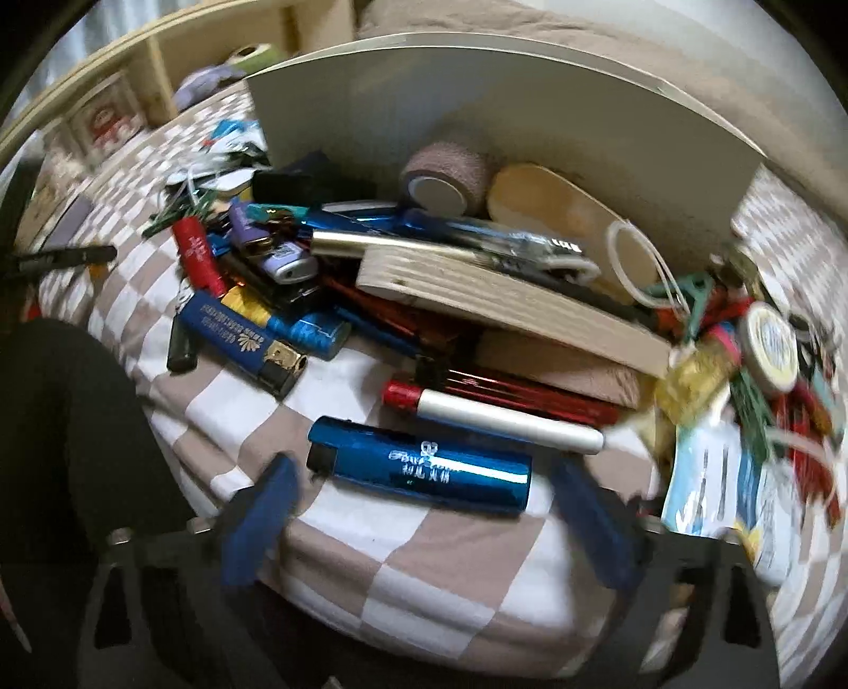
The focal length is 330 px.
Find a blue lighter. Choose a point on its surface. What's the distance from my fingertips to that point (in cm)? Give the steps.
Where the fingertips would meet: at (429, 454), depth ≈ 12.9 cm
Blue lighter: at (424, 466), depth ≈ 10.5 cm
Ahead = object depth − fingertip depth = 10.5 − 12.9 = -2.4 cm
Right of the fingertips ≈ -0.2 cm
Down from the fingertips ≈ -0.3 cm
Straight-line distance = √(ahead² + right² + down²) = √((-2.4)² + (-0.2)² + (-0.3)²) = 2.4 cm
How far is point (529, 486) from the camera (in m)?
0.101
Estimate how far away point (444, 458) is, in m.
0.106
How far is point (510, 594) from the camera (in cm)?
8.7
